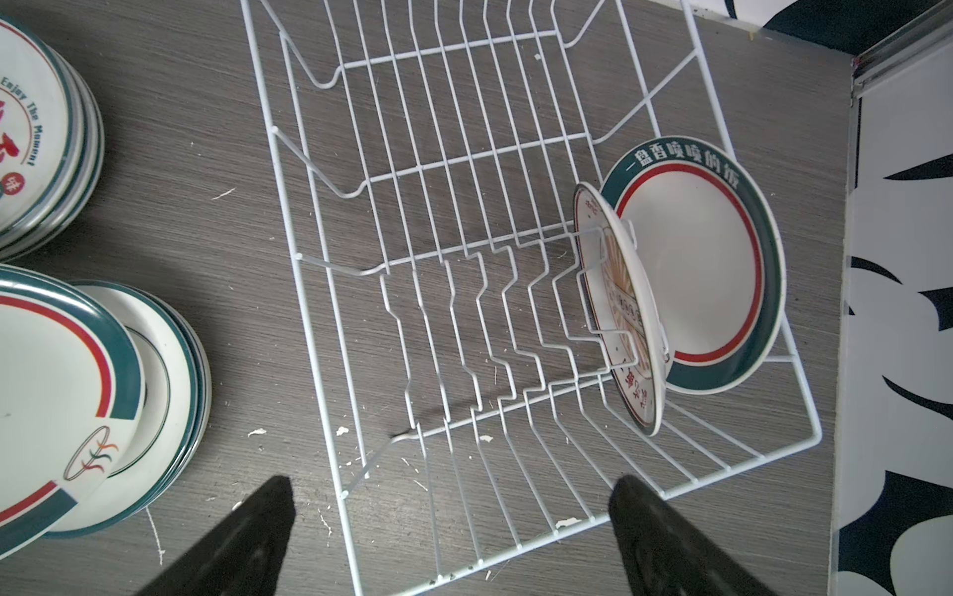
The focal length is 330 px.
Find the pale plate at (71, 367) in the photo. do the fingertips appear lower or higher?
Lower.
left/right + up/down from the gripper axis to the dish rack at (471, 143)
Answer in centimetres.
1.0 centimetres to the right, 7.0 centimetres up.
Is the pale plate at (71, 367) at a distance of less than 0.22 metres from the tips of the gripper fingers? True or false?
False.
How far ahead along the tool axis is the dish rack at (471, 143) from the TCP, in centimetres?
31.8 centimetres.
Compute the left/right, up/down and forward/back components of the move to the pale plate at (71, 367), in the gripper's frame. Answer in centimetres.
29.2 centimetres to the left, 6.5 centimetres down, 13.8 centimetres forward.
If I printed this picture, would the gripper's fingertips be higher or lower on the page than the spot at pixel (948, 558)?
Higher.
